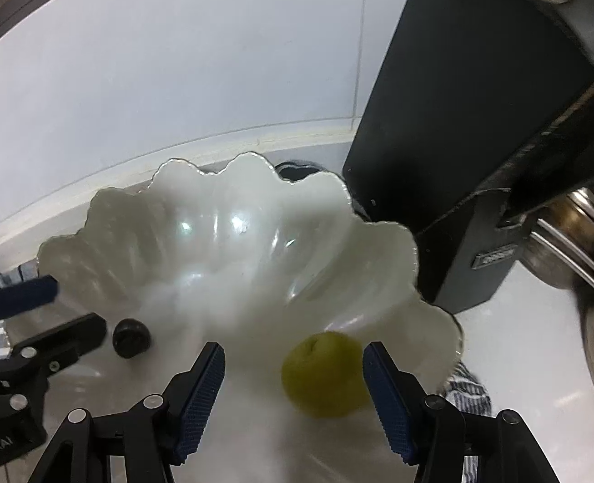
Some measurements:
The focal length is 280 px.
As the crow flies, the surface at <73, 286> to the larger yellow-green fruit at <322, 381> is 19.2 centimetres.
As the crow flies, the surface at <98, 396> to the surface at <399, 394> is 19.4 centimetres.
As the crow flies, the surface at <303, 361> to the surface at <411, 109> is 14.7 centimetres.
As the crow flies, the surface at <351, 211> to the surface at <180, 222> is 12.8 centimetres.
